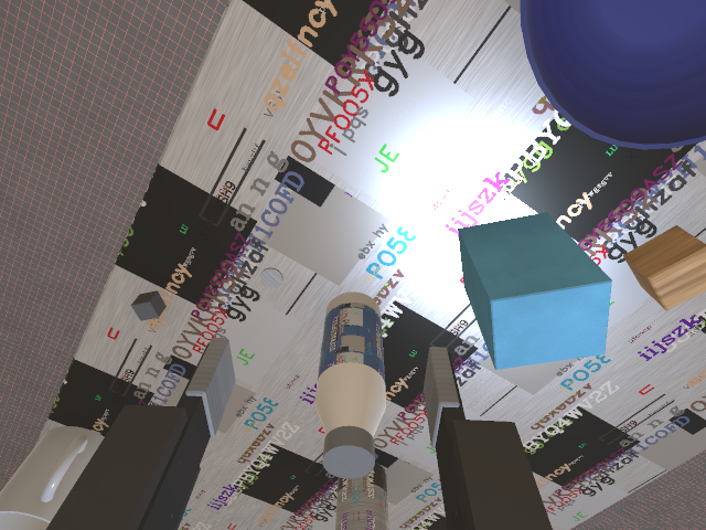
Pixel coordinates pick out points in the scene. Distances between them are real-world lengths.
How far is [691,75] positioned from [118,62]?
0.92 meters

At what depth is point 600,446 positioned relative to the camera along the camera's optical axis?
44.2 cm

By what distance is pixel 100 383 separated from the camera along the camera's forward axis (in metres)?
0.41

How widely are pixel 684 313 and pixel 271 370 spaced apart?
14.17 inches

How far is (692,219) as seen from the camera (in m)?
0.31

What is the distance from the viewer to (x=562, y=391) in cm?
40.3

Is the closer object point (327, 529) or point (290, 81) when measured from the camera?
point (290, 81)

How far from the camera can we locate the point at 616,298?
35.0 cm

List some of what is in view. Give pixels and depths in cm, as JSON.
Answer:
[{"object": "coin", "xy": [271, 277], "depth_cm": 34.4}, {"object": "mug", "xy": [36, 472], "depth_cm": 39.7}, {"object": "cube", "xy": [149, 306], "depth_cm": 34.2}, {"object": "block", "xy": [670, 266], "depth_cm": 29.5}, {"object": "box", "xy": [534, 292], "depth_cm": 23.6}, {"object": "bottle", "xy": [351, 384], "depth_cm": 26.4}]

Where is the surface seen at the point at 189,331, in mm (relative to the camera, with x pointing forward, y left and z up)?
(376, 145, -59)

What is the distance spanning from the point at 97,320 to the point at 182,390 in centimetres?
10.2

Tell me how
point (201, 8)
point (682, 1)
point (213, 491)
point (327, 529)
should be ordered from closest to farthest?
point (682, 1)
point (213, 491)
point (327, 529)
point (201, 8)

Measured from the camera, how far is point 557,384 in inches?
15.72

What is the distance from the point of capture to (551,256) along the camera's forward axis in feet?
0.86

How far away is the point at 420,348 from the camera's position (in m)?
0.38

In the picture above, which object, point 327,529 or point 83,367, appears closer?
point 83,367

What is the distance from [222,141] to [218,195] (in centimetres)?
4.0

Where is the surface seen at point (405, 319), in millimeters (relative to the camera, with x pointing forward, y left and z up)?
(365, -45, -47)
